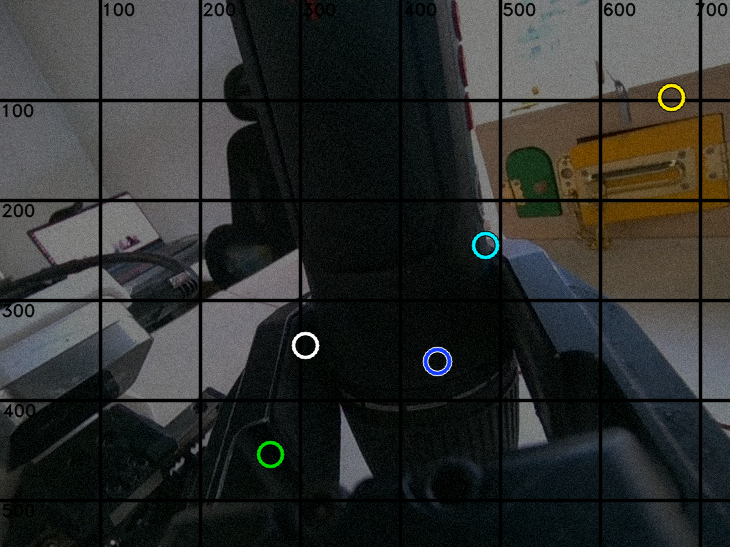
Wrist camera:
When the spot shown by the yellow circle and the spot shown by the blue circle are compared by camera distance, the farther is the spot shown by the yellow circle.
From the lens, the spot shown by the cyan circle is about 7.8 centimeters away.
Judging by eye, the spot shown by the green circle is 6.3 centimeters from the camera.
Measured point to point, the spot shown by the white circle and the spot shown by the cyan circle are 3.6 centimeters apart.
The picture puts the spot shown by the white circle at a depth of 8.0 centimeters.
